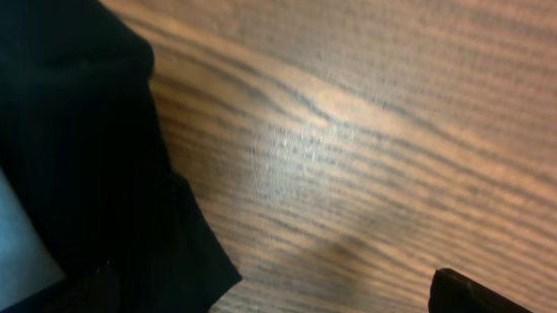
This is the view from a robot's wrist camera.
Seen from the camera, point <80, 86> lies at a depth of 11 centimetres.
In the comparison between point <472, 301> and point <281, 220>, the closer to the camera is point <472, 301>.
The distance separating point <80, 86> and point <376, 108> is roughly 11 centimetres.
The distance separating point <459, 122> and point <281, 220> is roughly 8 centimetres.
